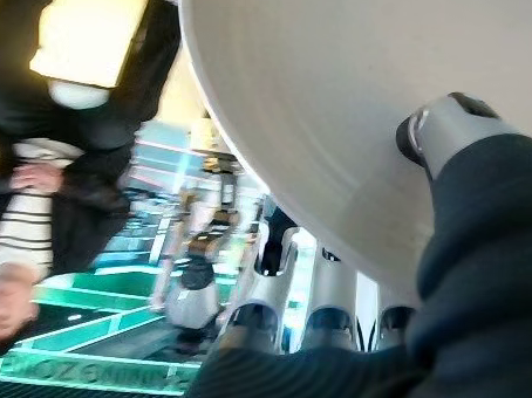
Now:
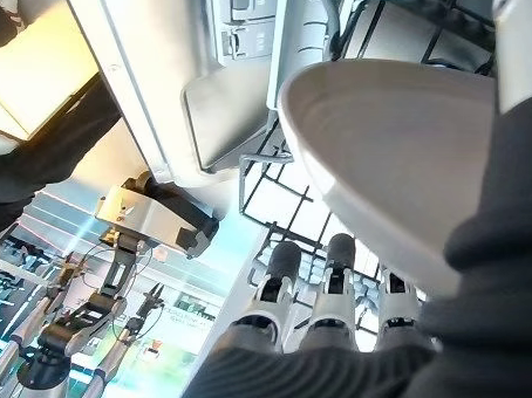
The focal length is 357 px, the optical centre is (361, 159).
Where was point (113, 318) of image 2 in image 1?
[235, 230]
